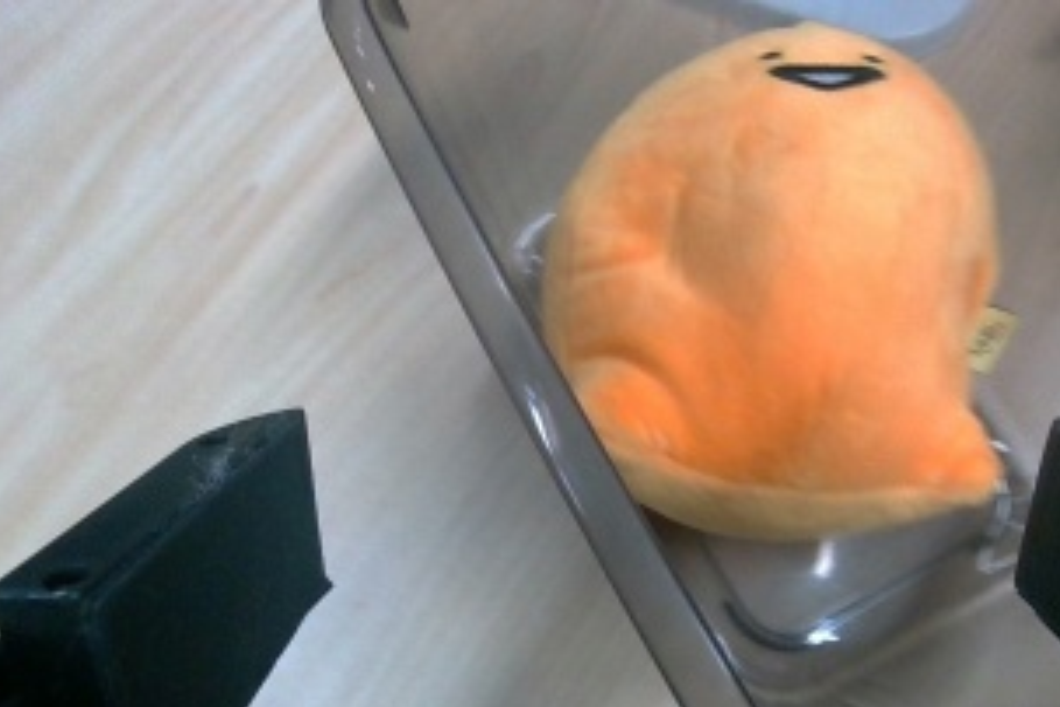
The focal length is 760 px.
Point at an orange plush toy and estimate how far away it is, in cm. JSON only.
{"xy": [771, 278], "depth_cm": 17.2}
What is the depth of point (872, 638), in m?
0.244
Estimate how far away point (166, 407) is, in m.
0.284
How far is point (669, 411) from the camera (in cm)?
18.2
